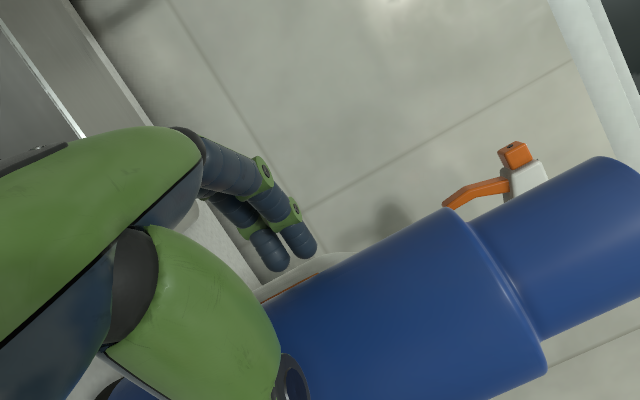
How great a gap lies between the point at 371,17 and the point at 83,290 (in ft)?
1.259

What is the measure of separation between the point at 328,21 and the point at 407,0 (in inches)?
2.97

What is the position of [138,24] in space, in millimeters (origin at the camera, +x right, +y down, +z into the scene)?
(-176, -170, 400)

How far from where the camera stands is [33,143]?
11.74 inches

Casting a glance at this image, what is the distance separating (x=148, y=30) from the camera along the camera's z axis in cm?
40.1

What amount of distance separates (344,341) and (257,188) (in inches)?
2.81

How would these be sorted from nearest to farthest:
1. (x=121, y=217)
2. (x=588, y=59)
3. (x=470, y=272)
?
(x=121, y=217) → (x=470, y=272) → (x=588, y=59)

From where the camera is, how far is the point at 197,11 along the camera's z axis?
0.394 metres

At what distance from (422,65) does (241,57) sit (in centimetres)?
17.6

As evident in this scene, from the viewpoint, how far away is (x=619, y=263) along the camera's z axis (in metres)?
0.142

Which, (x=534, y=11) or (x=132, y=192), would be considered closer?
(x=132, y=192)

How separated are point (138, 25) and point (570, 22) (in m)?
0.427

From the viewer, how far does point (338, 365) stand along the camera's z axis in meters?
0.150

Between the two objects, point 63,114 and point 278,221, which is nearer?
point 278,221

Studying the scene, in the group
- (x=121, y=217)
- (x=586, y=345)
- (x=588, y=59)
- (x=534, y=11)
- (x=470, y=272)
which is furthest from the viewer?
(x=586, y=345)

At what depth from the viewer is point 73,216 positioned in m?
0.067

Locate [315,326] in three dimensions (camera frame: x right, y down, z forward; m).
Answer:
(-0.002, 0.049, 0.159)

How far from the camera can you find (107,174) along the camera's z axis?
8.1 centimetres

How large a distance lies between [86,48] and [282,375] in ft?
1.216

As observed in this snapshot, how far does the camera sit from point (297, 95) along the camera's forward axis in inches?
16.11

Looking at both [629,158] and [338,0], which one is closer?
[338,0]

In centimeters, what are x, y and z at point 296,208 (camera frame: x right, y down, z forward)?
(-1.2, 0.4, 20.8)

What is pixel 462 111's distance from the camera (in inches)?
15.97
